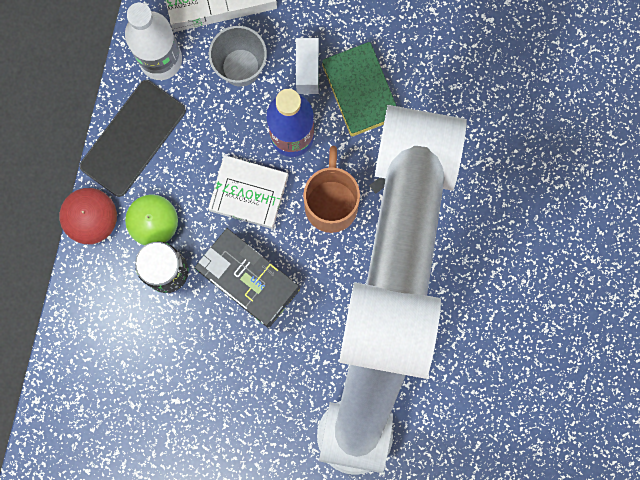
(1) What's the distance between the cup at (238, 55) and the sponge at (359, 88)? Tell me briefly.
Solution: roughly 18 centimeters
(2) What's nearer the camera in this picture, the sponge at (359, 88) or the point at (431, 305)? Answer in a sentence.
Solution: The point at (431, 305) is in front.
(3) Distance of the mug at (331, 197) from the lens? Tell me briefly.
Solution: About 196 centimeters.
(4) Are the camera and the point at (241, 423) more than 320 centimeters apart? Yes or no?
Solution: No
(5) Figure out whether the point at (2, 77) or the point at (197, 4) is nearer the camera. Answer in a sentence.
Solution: The point at (197, 4) is closer.
